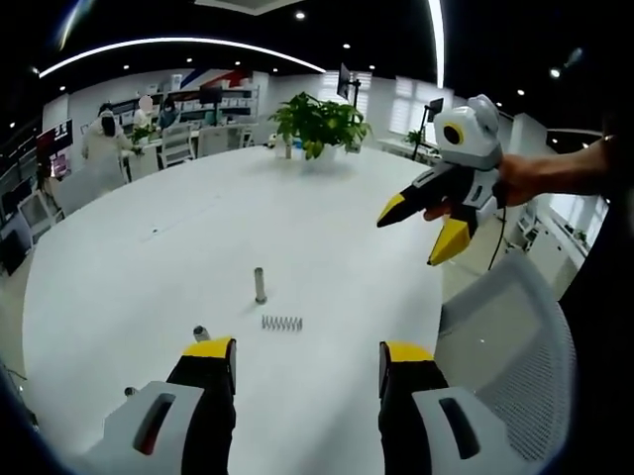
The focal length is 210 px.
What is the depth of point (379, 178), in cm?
87.1
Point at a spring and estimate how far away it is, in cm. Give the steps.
Pixel: (287, 324)
Edges: (261, 321), (303, 325)
Apparent size = sqrt((303 - 261)^2 + (325 - 321)^2) = 42 px
Actual size ≈ 5.4 cm
Distance from the camera = focal length * actual size / apparent size = 210 * 5.4 / 42 = 27.0 cm
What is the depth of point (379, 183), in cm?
79.9
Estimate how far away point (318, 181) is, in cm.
72.5
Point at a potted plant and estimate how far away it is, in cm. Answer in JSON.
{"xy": [324, 124], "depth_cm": 66.5}
